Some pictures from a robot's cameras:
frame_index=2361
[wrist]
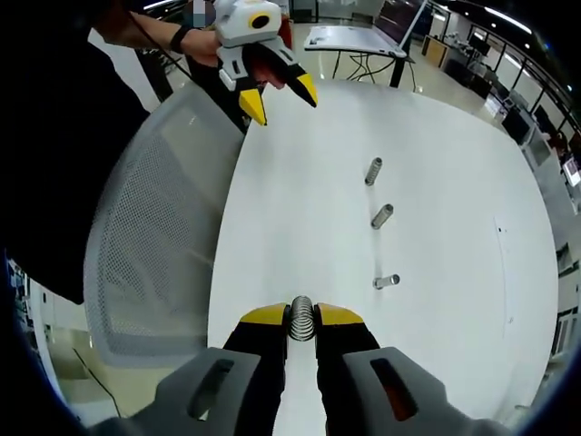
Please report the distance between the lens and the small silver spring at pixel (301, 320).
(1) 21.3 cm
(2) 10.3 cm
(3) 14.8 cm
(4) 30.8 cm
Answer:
2
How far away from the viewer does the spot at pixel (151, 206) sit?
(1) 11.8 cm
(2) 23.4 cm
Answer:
2
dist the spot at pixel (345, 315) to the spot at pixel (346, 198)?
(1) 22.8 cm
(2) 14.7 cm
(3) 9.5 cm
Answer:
1
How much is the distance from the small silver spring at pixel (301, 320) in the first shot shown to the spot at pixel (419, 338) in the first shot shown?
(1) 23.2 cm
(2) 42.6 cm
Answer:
1
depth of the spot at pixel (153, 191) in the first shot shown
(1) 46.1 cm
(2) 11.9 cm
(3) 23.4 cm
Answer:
3
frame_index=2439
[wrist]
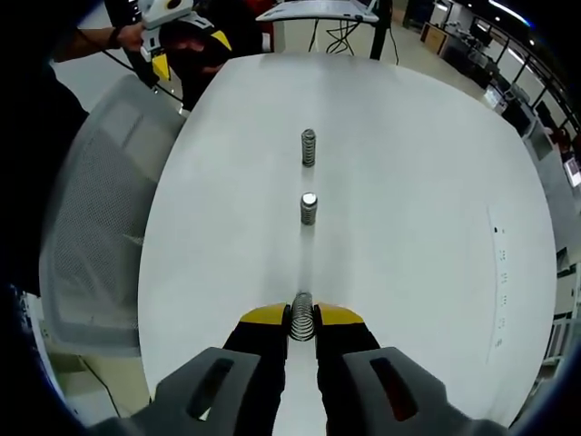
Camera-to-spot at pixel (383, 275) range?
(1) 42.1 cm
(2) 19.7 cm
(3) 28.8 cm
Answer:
2
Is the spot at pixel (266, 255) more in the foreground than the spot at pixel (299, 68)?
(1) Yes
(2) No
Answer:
1
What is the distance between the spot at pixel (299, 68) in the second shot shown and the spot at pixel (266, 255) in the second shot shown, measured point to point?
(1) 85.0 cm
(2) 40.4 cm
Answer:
2
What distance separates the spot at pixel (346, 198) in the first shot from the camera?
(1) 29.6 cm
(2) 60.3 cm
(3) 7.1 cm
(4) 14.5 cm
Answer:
1
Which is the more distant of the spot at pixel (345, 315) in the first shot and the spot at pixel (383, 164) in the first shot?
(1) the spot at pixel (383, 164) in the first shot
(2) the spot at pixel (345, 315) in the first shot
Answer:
1
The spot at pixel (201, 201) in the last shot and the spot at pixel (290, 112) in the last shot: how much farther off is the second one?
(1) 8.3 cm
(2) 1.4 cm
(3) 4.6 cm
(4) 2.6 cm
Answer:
3
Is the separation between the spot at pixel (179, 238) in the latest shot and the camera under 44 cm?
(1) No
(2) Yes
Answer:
2
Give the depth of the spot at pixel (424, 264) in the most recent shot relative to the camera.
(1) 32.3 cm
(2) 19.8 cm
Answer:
2
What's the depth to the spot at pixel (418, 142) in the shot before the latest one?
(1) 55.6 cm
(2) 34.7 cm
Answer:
2
